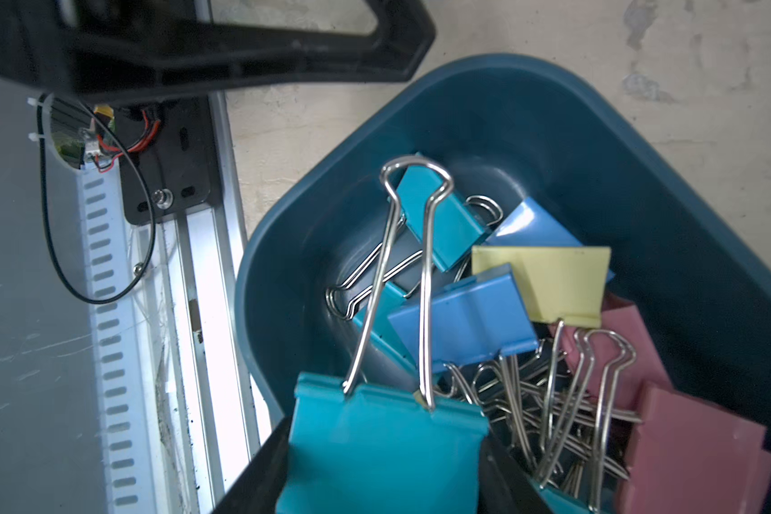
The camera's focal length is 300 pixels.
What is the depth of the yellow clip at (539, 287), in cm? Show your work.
Real size ~ 3.2 cm
Edges: (539, 322), (541, 246)
Size in the image = sqrt((541 - 539)**2 + (322 - 246)**2) = 76 px
Distance from the camera = focal length * real size / size in the image = 300 * 3.2 / 76 = 12.6 cm
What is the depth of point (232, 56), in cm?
6.9
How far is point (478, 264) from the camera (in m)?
0.14
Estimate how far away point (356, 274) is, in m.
0.18
